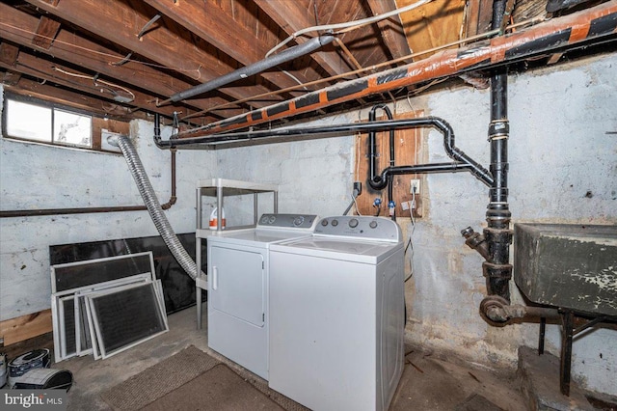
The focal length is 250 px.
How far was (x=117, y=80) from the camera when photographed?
2.04 metres

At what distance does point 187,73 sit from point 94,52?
21.6 inches

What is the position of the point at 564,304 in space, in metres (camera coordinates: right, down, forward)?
(1.19, 0.46, 1.15)

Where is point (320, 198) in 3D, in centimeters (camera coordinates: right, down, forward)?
(13, -8, 260)

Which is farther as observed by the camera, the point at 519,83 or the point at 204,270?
the point at 204,270

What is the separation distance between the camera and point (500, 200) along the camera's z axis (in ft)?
5.45

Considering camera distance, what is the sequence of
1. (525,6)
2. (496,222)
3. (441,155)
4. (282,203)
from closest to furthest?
1. (525,6)
2. (496,222)
3. (441,155)
4. (282,203)

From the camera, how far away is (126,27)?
4.59 ft

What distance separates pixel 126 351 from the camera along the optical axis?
208 centimetres

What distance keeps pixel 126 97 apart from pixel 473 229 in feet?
10.2

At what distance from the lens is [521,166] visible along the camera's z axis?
1.76 meters

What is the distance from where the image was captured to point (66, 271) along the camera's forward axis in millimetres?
2152

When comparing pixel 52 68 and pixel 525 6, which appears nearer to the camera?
pixel 525 6

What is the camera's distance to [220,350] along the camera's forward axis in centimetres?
204

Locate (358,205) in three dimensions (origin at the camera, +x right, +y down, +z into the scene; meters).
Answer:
(0.47, 0.00, 2.35)

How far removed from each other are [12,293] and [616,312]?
3.90m

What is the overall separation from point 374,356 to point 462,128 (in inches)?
68.5

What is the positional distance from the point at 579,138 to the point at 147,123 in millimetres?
3896

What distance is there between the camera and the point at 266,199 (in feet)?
9.95

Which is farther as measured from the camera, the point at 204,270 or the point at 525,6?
the point at 204,270

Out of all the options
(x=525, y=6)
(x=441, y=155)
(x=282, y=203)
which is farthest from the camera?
(x=282, y=203)

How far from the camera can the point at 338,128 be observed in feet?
6.70

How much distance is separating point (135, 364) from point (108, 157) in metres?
2.01
